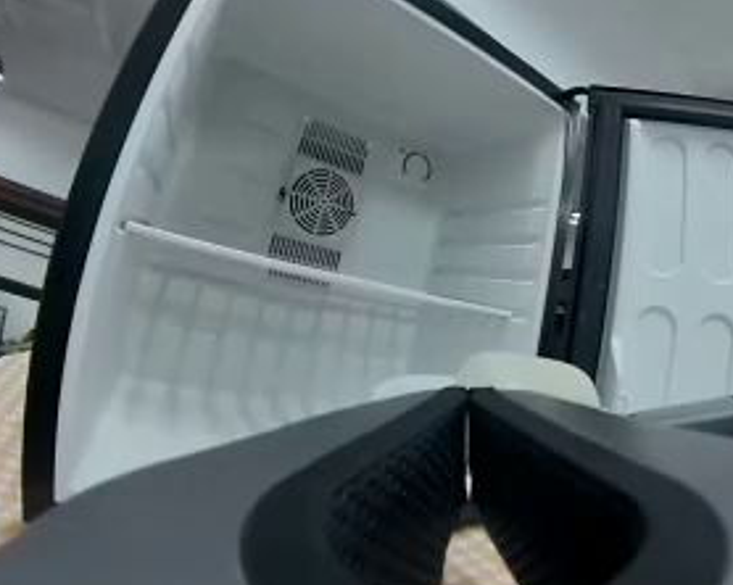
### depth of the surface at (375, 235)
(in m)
approx. 0.474 m

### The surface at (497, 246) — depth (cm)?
approx. 43.4 cm

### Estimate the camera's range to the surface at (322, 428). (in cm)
approx. 9.5 cm

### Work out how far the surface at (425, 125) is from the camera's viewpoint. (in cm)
approx. 45.6 cm

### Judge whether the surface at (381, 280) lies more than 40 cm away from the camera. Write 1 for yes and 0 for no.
1

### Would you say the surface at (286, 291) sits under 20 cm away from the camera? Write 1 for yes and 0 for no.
0

